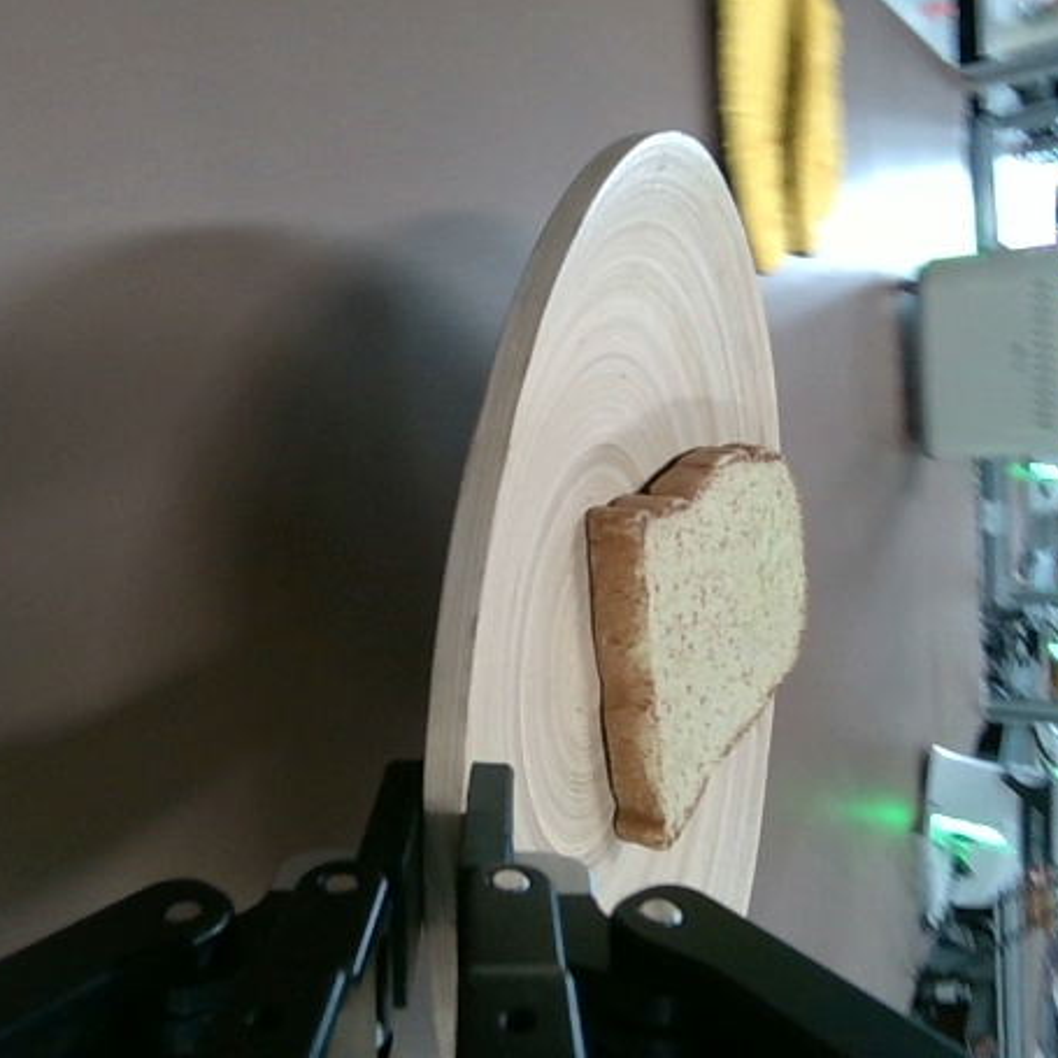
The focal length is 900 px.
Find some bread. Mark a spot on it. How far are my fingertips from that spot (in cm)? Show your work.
Where the fingertips would meet: at (446, 850), depth ≈ 16.4 cm
Bread: at (694, 556), depth ≈ 28.9 cm
Ahead = object depth - fingertip depth = 28.9 - 16.4 = 12.5 cm
Right of the fingertips ≈ 7.2 cm
Down from the fingertips ≈ -4.7 cm
Straight-line distance = √(ahead² + right² + down²) = √(12.5² + 7.2² + (-4.7)²) = 15.2 cm
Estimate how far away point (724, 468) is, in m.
0.30
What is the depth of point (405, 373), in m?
0.30
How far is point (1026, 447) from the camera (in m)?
1.04
